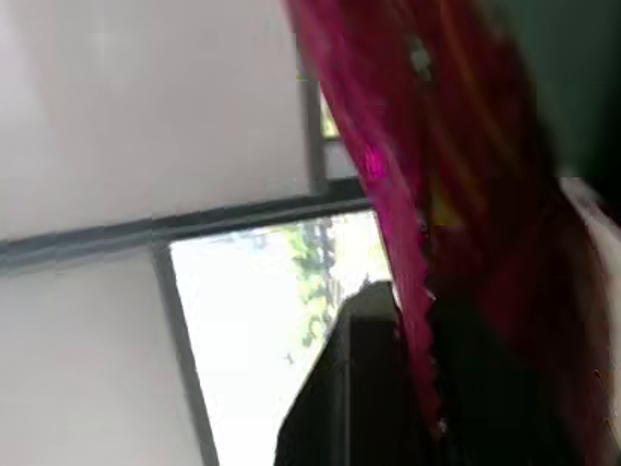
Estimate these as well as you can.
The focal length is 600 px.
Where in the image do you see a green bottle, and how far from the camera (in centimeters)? I can't spot any green bottle.
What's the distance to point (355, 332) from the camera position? 7.4 centimetres
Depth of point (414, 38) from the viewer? 9.6 centimetres
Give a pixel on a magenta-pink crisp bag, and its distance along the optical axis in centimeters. (465, 190), 10.0 centimetres
